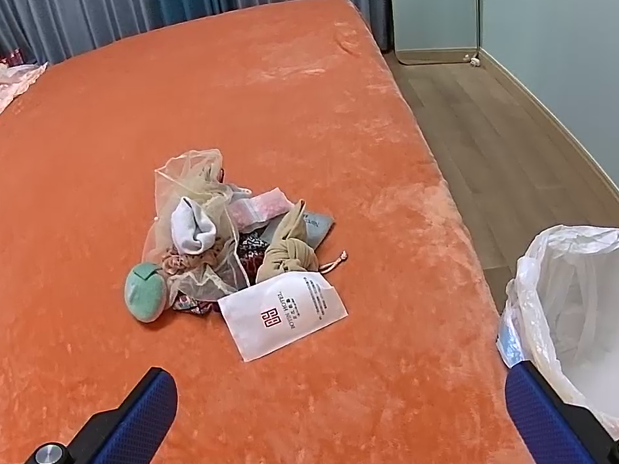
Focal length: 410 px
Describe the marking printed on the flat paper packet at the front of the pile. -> It has a red square-shaped logo with small dark lettering beside it.
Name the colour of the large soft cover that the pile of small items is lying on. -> Orange
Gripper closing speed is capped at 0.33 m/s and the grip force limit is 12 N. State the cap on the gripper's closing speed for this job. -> The gripper's closing speed is capped at 0.33 m/s.
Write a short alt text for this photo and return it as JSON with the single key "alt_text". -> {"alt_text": "A small heap of fabric items and packets on a plush bed cover, with a plastic-lined bin to the right and gripper fingers at the bottom edge."}
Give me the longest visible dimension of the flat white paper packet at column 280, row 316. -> Approx. 10.8 centimeters.
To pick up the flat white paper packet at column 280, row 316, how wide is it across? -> Approx. 6.6 centimeters.
